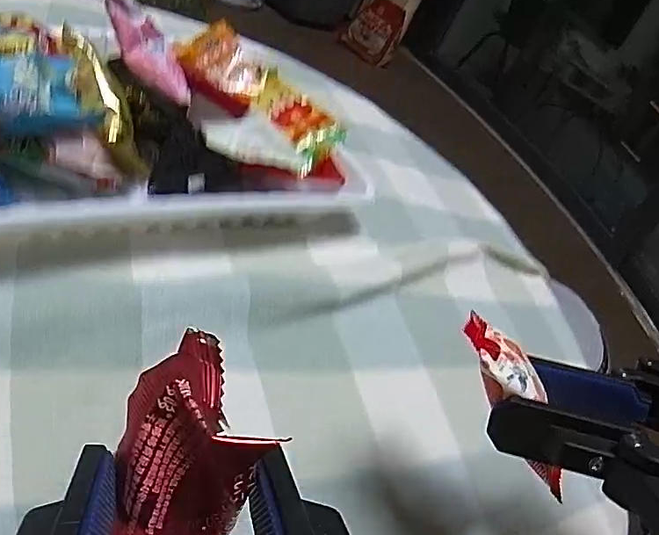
The camera depth at the spot at (x=250, y=234) is 29.4 cm.
Comparing the spot at (x=250, y=268) with the spot at (x=213, y=314), the object at greater depth is the spot at (x=250, y=268).
The camera depth at the spot at (x=633, y=453) is 13.8 cm.
The depth of the spot at (x=563, y=142) is 243.7 cm.
Measured from the camera, the spot at (x=396, y=356) sits behind the spot at (x=524, y=447) by 12.8 cm.
The actual distance between the spot at (x=633, y=453) and the spot at (x=396, y=356) is close to 15.9 cm.
A string stretched from the spot at (x=563, y=142) to the spot at (x=250, y=234) would measure 253.3 cm.
